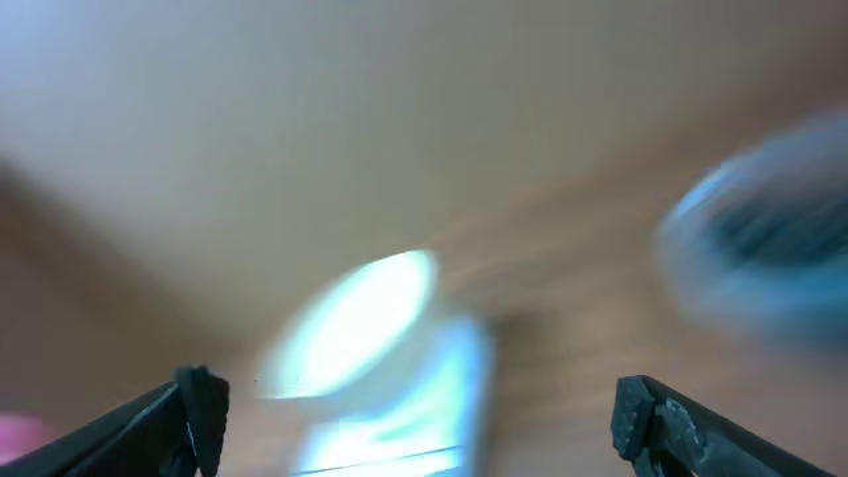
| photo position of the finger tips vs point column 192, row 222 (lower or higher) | lower |
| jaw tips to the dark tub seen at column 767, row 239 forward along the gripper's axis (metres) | 0.132 |
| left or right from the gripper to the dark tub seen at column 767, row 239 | right |
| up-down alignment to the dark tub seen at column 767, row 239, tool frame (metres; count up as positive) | -0.022 |
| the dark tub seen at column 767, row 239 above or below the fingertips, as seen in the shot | above |
